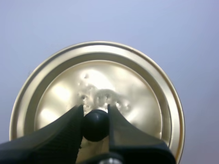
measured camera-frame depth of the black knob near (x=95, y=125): 113 mm.
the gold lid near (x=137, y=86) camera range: 155 mm.
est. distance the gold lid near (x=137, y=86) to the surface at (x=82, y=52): 74 mm.
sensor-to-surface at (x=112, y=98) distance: 151 mm.
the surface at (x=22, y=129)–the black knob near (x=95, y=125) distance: 86 mm.
